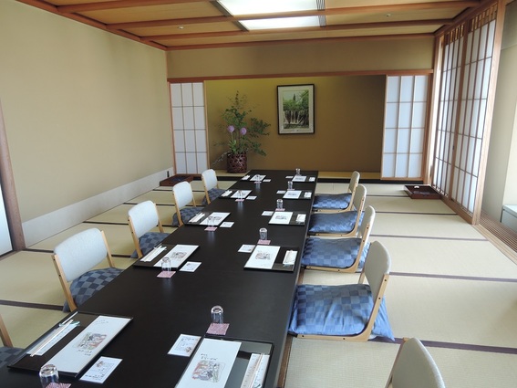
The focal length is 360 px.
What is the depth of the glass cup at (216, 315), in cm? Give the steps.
Opposite edges: (217, 305), (217, 323)
True size: about 8.6 cm
Size in pixels = 323 - 305 = 18 px
Depth = focal length * true size / size in pixels = 360 * 8.6 / 18 = 172.0 cm
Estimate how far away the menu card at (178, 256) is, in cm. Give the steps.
Opposite edges: (153, 266), (198, 246)
True size: about 33.2 cm
Size in pixels = sqrt((198 - 153)^2 + (266 - 246)^2) = 49 px
Depth = focal length * true size / size in pixels = 360 * 33.2 / 49 = 243.9 cm
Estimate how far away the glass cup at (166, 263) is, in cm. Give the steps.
Opposite edges: (166, 255), (166, 271)
True size: about 9.6 cm
Size in pixels = 271 - 255 = 16 px
Depth = focal length * true size / size in pixels = 360 * 9.6 / 16 = 216.0 cm
